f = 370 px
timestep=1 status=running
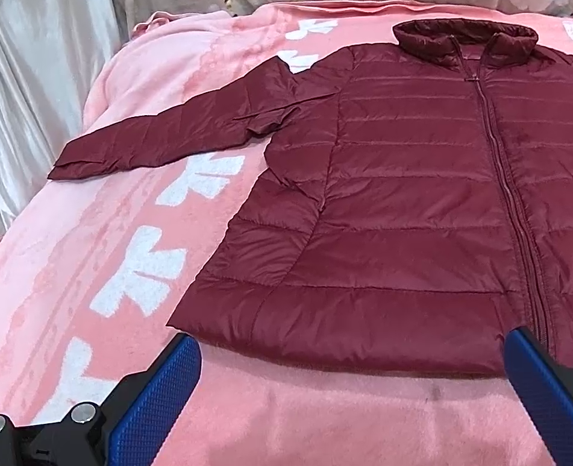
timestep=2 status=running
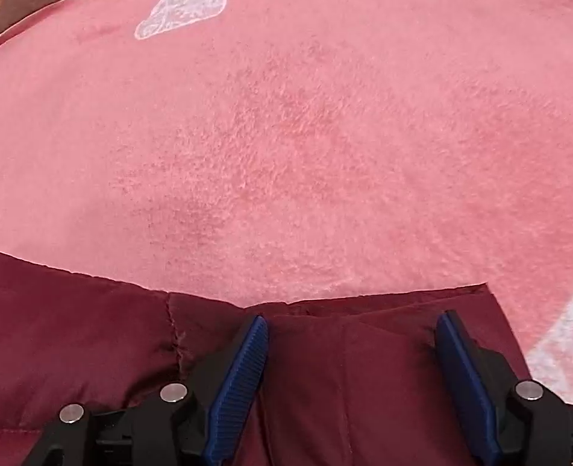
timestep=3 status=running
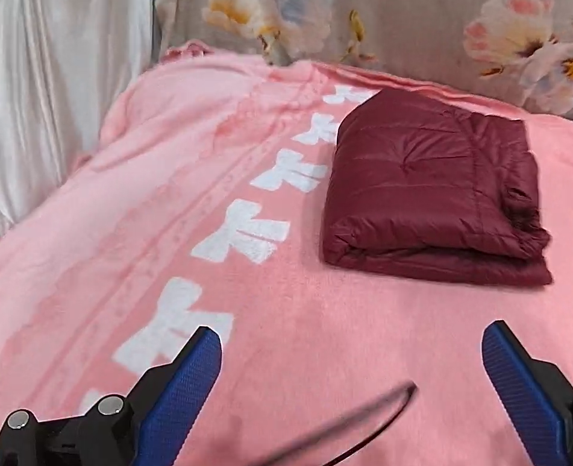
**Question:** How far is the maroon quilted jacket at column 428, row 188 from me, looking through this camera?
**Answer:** 36 centimeters

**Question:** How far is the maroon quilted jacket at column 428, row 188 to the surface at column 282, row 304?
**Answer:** 19 centimeters

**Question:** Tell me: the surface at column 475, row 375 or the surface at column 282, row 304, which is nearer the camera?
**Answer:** the surface at column 475, row 375

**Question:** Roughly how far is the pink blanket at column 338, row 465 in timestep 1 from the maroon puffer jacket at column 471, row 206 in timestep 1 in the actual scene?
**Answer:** 22 centimeters

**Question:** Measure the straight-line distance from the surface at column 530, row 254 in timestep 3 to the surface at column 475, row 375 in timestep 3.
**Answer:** 14 centimeters

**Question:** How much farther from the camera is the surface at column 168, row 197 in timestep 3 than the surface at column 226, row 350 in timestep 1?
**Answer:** 22 centimeters

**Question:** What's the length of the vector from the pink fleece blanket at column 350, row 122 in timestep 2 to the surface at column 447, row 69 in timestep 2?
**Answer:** 9 centimeters

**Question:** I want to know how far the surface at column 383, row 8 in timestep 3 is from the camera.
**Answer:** 61 centimeters

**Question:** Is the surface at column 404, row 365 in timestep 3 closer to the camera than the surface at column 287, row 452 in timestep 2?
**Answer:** no

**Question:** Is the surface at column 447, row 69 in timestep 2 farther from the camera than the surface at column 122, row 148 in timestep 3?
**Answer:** no

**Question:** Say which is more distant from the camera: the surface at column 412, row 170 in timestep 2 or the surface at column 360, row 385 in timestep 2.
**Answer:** the surface at column 412, row 170 in timestep 2

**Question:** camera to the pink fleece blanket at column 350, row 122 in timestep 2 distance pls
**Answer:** 22 centimeters

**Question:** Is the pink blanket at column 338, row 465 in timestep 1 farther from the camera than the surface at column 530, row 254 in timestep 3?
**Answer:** no

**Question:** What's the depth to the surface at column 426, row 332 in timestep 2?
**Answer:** 13 centimeters

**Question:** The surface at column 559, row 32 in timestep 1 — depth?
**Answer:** 50 centimeters

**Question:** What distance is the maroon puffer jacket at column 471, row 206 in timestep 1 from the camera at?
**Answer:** 28 centimeters

